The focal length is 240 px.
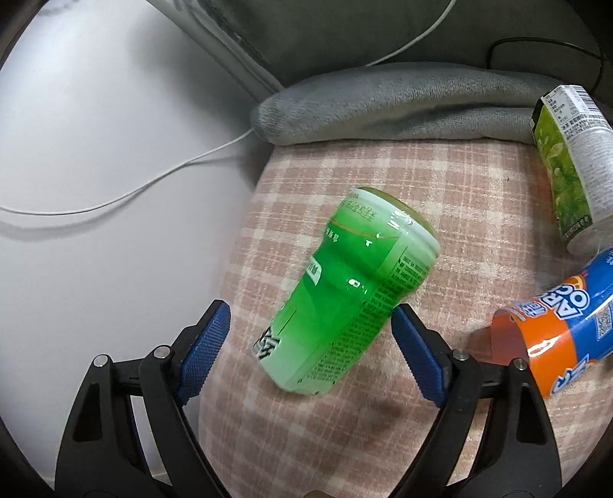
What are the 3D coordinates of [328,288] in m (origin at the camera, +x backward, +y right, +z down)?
(-0.113, 0.010, 0.022)

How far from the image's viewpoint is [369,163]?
0.618ft

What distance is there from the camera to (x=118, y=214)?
16.8 centimetres

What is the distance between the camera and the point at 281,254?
8.00 inches

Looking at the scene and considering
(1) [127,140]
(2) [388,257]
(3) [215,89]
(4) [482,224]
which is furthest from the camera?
(3) [215,89]

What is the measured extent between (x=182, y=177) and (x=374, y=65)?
222mm

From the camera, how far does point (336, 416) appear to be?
0.138 metres

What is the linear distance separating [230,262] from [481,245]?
22.3cm

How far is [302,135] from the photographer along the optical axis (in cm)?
20.6

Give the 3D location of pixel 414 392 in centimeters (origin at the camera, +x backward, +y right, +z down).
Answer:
(-12.1, 7.0, 9.9)

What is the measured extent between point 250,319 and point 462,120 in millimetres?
246

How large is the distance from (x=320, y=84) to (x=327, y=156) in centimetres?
7.2

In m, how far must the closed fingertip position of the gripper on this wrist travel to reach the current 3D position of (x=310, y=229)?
0.083

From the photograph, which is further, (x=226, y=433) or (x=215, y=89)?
(x=215, y=89)

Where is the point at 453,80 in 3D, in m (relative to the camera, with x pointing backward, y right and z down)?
(-0.122, 0.110, -0.123)

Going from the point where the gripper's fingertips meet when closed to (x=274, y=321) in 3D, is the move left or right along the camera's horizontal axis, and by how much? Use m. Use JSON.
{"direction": "left", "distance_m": 0.020}

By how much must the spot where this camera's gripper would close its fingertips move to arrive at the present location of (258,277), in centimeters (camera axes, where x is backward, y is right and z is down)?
(-7.9, -4.6, -0.5)

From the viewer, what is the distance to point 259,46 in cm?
17.1

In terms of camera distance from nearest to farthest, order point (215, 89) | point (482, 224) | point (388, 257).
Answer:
point (388, 257) < point (482, 224) < point (215, 89)

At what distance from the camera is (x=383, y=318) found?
0.373ft

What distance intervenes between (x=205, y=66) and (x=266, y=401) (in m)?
0.348

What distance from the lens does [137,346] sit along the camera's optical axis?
0.195m

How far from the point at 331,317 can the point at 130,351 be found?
0.238 metres

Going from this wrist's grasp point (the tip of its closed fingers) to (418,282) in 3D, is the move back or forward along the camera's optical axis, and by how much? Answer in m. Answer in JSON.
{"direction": "back", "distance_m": 0.022}

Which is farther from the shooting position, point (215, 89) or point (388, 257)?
point (215, 89)

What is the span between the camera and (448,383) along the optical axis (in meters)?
0.056

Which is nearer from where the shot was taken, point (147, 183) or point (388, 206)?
point (388, 206)
